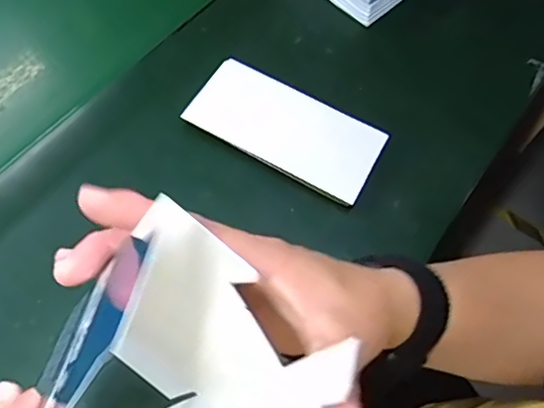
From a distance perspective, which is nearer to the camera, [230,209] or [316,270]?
[316,270]

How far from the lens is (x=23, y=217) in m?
0.420

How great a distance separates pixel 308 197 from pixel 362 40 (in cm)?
18.9

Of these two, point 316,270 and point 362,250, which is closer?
point 316,270

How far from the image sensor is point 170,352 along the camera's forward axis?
0.285m

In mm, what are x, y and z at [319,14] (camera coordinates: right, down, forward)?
(46, -191, 571)

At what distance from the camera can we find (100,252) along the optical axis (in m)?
0.234

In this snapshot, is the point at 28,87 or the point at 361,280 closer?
the point at 361,280

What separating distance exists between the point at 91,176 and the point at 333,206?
0.193 m

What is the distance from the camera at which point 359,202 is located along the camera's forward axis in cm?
46.6

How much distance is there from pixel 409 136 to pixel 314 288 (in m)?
0.296

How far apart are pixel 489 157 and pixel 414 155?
67mm

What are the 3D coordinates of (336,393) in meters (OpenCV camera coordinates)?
(0.019, 0.058, 0.181)

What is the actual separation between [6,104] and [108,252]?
30.0cm

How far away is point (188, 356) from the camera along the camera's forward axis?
279mm

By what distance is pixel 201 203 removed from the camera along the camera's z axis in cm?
45.4

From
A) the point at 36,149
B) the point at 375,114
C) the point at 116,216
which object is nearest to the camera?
the point at 116,216

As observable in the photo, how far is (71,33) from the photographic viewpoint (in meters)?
1.083

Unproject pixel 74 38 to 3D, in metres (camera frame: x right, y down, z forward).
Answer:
(-0.402, -0.338, 1.101)

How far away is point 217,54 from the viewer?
1.693 ft

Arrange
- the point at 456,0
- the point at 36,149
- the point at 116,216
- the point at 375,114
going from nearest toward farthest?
the point at 116,216
the point at 36,149
the point at 375,114
the point at 456,0

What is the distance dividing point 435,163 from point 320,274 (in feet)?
0.940

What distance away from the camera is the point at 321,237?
0.453 metres
